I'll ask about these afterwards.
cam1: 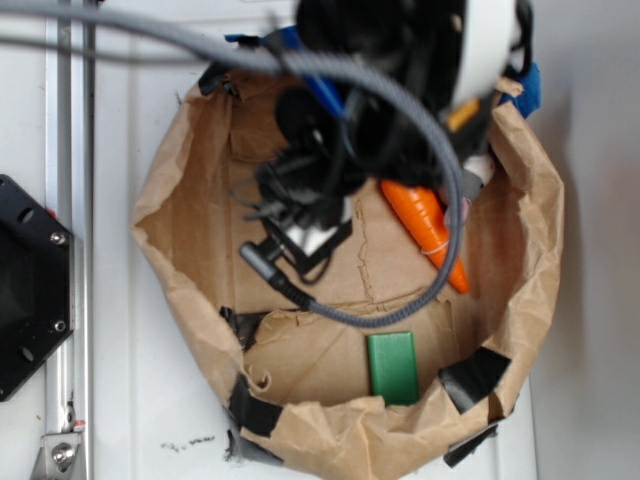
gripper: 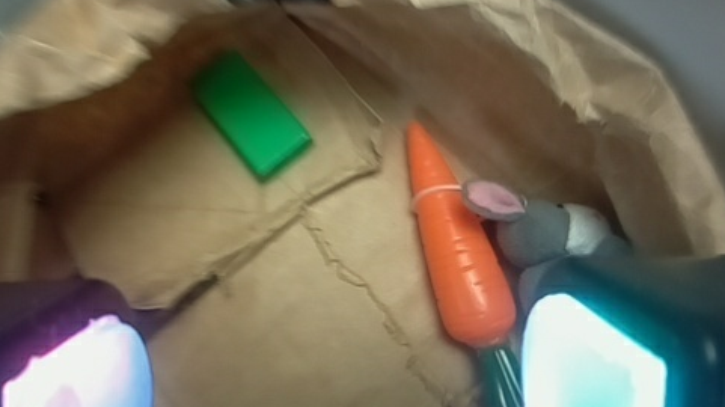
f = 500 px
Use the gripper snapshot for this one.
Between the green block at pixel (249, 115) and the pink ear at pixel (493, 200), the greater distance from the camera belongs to the green block.
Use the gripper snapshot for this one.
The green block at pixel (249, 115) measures 3 cm across.
